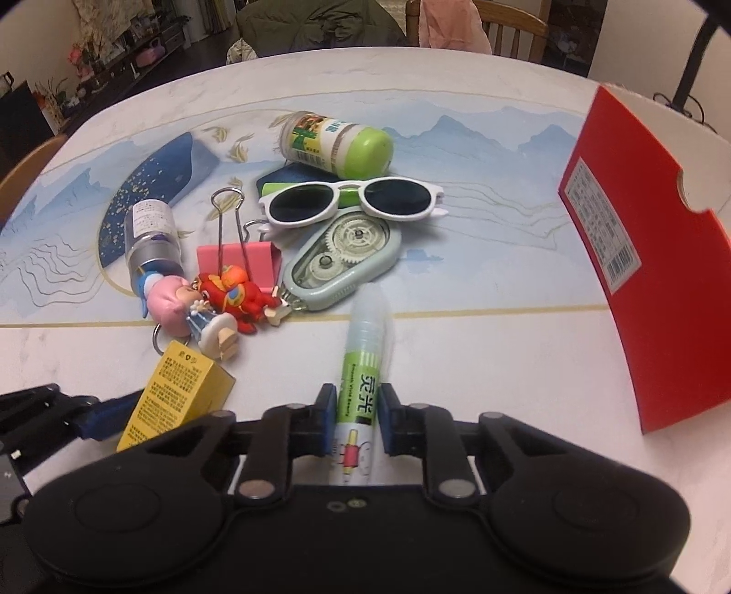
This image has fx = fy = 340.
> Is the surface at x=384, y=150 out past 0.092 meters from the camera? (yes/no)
yes
